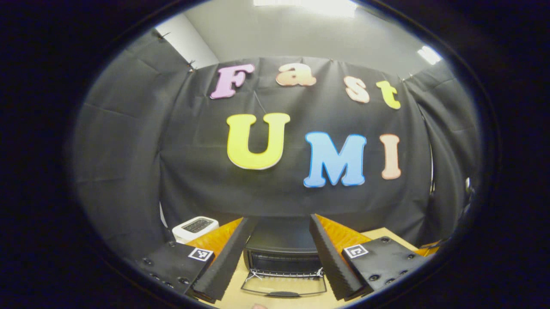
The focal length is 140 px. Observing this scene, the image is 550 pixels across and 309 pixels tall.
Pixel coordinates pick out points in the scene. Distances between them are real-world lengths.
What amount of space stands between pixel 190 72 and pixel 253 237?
56.68 inches

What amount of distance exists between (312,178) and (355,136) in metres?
0.349

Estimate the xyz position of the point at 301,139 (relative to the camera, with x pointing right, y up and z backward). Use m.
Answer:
(0.133, 0.106, -0.683)

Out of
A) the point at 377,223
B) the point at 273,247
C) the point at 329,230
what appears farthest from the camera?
the point at 377,223

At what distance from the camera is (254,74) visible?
73.3 centimetres

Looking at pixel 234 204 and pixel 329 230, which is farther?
pixel 234 204

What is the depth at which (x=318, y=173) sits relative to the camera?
0.664 meters

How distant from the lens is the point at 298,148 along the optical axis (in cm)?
67.8

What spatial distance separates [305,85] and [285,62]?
0.289 meters

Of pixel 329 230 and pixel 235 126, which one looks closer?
pixel 329 230

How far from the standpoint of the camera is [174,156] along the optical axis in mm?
723

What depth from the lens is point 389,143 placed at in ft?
2.039

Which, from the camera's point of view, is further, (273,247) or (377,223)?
(377,223)

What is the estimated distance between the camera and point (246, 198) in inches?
26.76

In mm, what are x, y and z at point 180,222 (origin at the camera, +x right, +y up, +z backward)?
(-678, -521, -698)

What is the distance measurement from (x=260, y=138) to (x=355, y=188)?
597 mm

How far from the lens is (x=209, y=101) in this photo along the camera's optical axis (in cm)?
74.8

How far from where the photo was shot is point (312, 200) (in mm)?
656

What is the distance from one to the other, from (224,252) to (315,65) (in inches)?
41.39

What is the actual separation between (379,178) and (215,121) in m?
1.026

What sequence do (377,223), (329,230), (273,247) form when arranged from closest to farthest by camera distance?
1. (329,230)
2. (273,247)
3. (377,223)

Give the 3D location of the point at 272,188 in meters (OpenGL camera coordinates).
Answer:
(-0.015, -0.176, -0.678)

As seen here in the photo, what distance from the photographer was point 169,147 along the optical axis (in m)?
0.735
